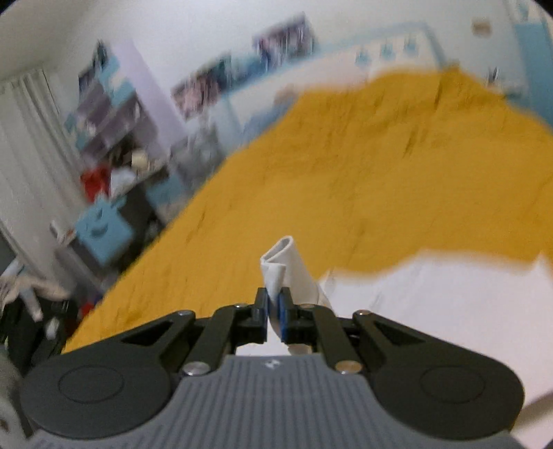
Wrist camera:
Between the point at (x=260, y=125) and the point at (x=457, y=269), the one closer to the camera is the point at (x=457, y=269).
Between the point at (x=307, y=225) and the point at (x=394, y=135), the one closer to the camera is the point at (x=307, y=225).
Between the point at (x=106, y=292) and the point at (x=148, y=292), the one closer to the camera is the point at (x=148, y=292).
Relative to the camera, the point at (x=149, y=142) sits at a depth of 80.5 inches.
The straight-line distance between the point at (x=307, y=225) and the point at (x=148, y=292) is 20.5 inches.
